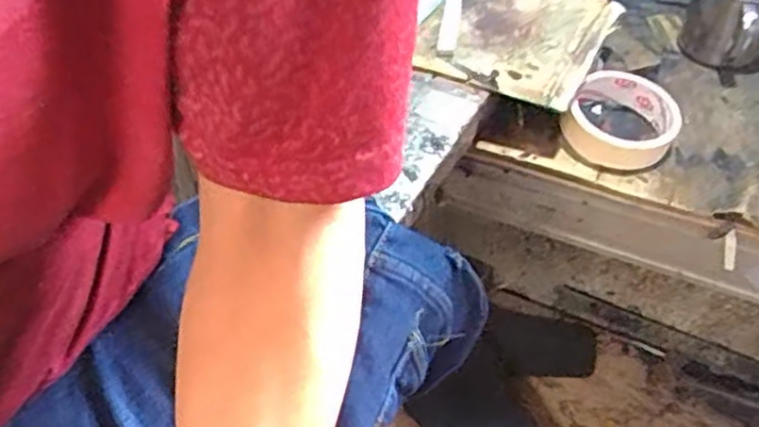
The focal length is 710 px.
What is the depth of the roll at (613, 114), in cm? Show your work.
Opposite edges: (559, 121), (683, 121)
Actual size ≈ 9.9 cm
Apparent size = 683 - 559 = 124 px
Depth = focal length × actual size / apparent size = 710 × 9.9 / 124 = 56.7 cm
